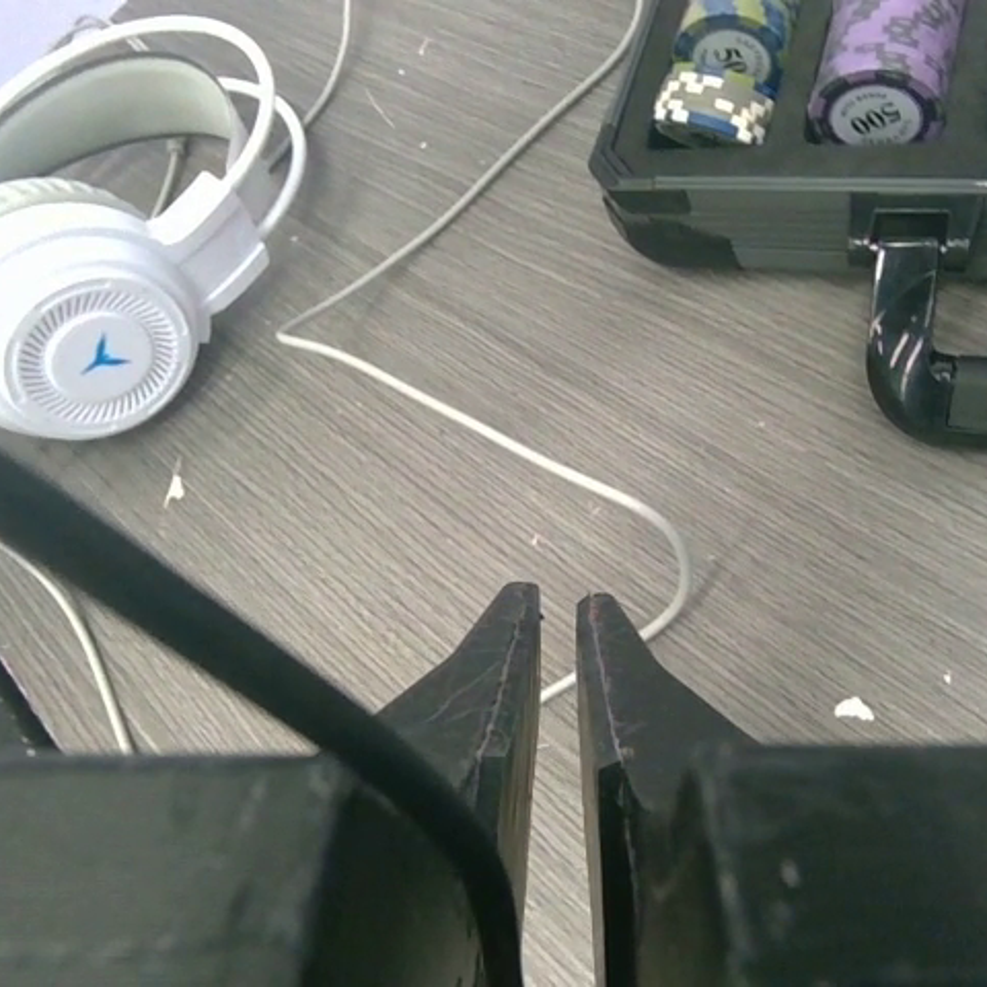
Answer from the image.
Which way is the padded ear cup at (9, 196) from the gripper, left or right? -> Left, as far as I can tell.
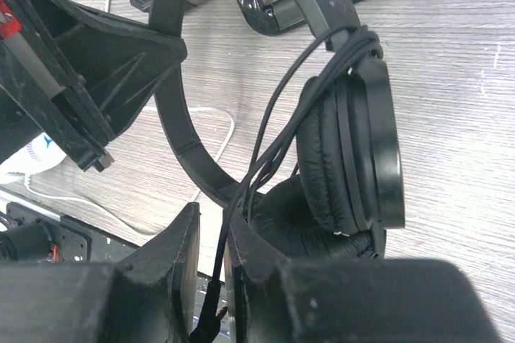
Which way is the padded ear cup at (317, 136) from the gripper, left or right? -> Right, as far as I can tell.
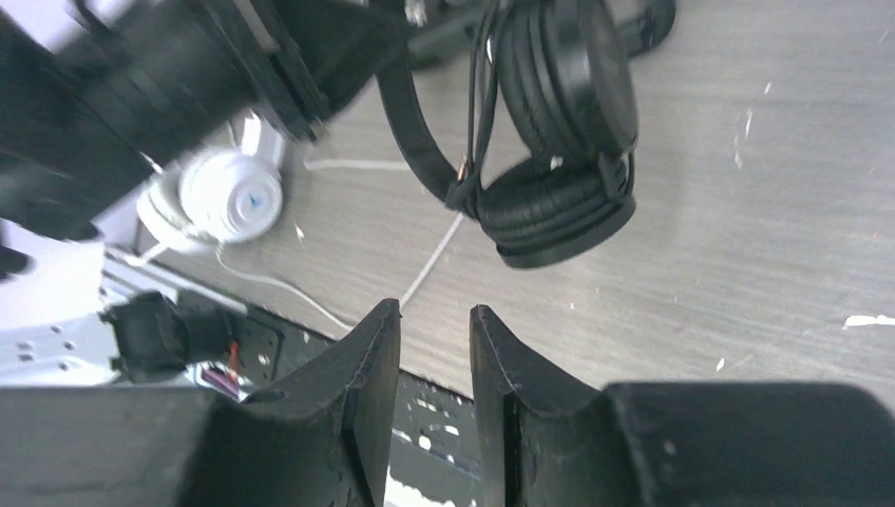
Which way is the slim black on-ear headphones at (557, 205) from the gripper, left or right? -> Right, as far as I can tell.
